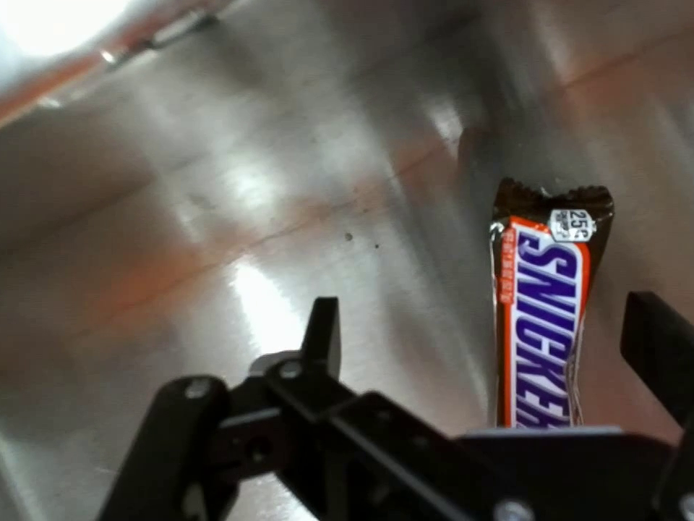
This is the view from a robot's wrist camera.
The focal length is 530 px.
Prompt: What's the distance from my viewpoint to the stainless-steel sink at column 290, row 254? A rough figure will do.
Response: 0.20 metres

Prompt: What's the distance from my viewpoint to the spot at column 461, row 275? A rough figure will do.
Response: 0.18 metres

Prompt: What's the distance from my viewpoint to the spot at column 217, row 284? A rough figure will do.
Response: 0.20 metres

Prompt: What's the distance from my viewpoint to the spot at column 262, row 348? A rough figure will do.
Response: 0.20 metres

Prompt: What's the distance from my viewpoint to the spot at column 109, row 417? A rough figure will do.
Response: 0.22 metres

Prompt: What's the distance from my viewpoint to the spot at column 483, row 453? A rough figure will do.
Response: 0.09 metres

